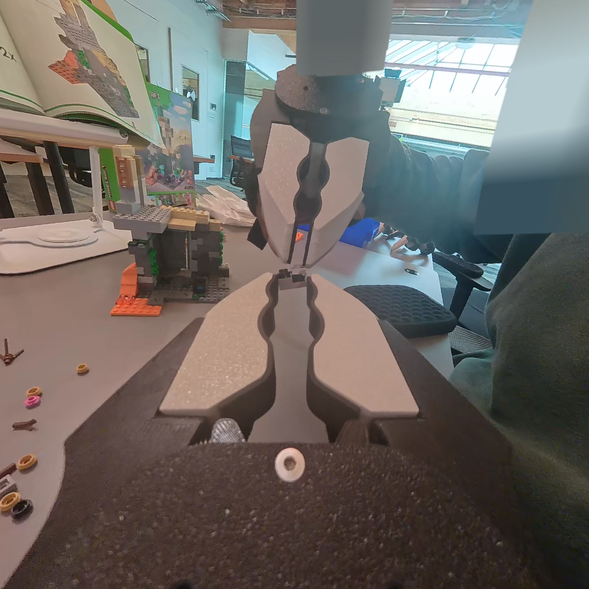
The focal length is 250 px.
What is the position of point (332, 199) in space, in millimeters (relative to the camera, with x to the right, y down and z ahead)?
(22, -55, 143)

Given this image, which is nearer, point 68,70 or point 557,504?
point 557,504

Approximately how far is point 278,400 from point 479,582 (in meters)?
0.196

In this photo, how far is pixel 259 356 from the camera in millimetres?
78

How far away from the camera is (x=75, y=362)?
0.709ft

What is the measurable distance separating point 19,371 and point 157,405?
0.233 metres

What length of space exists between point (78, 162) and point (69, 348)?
1.899m

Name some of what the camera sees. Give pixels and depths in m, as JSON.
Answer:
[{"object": "table", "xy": [64, 319], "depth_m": 0.257}, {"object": "open instruction booklet", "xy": [79, 64], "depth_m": 0.332}]

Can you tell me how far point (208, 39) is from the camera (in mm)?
4758

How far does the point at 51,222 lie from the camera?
0.465m

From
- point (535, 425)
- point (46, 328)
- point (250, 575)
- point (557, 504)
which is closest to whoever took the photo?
point (250, 575)

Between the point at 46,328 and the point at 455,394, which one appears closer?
the point at 455,394

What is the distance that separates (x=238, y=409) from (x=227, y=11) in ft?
23.178

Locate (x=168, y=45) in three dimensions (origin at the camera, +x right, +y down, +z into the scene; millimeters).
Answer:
(-2147, -4244, 4213)

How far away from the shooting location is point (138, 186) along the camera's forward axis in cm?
30.2

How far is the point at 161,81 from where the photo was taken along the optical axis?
4316mm

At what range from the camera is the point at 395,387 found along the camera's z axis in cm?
6.9

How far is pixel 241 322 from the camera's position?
9.2cm
